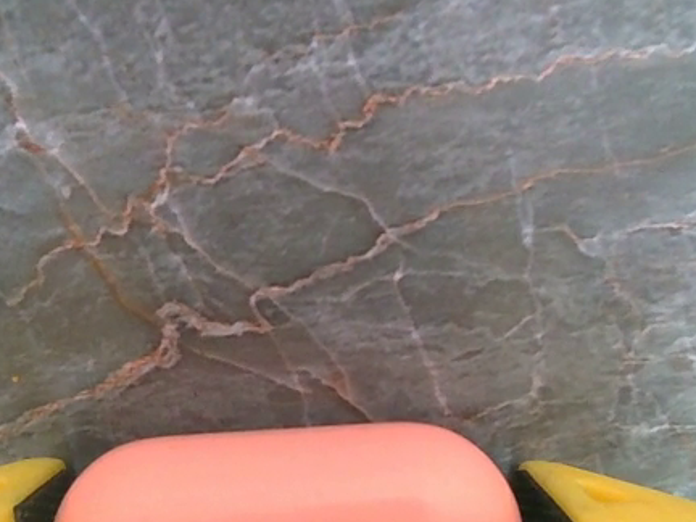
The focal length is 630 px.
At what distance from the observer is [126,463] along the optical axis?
77mm

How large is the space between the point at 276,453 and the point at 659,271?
53 millimetres

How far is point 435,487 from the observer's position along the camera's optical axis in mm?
77

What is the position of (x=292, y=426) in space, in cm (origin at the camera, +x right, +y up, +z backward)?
(-0.8, -2.3, -8.8)

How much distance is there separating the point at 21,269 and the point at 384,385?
5.0cm

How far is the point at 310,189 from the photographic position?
0.07m

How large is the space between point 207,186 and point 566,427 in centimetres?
6.0

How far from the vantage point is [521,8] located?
6.9cm

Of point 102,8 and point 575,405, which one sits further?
point 575,405

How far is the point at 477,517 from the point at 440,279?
0.094ft

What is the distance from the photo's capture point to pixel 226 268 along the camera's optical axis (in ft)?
0.26

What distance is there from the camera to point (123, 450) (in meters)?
0.08

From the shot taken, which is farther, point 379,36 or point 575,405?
point 575,405

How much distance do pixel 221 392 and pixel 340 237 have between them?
27mm

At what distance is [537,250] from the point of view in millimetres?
80

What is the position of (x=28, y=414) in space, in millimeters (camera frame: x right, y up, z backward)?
(-45, -22, -84)

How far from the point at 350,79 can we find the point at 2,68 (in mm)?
39

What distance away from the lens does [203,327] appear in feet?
0.27

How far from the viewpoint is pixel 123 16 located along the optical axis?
6.5 cm

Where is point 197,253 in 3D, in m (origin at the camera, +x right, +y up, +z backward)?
(-0.019, 0.001, -0.077)
